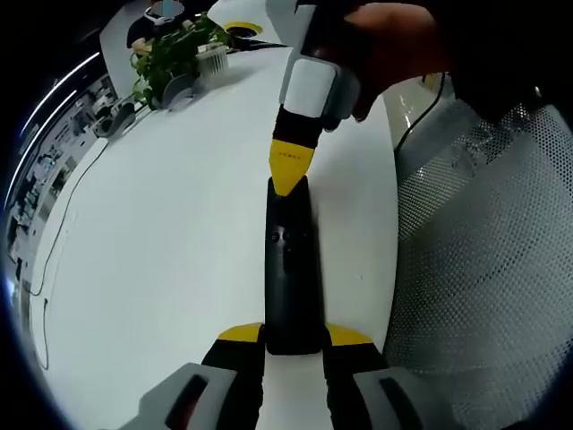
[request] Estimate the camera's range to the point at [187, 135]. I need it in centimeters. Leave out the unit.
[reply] 25.3
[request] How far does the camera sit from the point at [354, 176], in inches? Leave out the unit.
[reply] 7.5
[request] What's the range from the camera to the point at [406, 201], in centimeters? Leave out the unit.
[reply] 16.5
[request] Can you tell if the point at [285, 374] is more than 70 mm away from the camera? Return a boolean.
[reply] true
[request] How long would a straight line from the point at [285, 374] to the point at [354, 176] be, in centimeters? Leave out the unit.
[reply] 19.5
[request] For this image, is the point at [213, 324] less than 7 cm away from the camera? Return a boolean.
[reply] false
